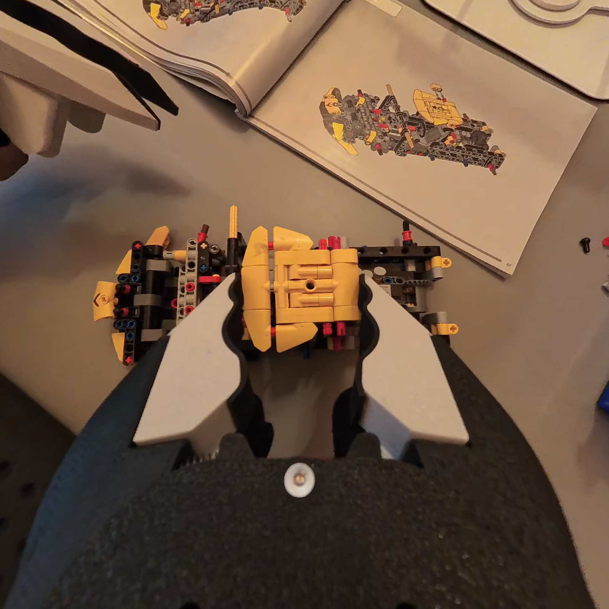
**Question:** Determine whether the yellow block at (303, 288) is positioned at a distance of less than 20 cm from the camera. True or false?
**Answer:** true

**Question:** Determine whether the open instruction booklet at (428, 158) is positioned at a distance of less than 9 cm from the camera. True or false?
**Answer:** false

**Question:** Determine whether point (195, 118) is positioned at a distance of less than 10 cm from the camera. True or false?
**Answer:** false

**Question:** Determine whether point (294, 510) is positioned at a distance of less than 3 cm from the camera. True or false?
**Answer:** false

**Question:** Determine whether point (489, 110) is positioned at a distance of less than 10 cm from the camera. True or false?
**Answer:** false

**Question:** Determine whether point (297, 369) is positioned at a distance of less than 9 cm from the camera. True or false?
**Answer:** false

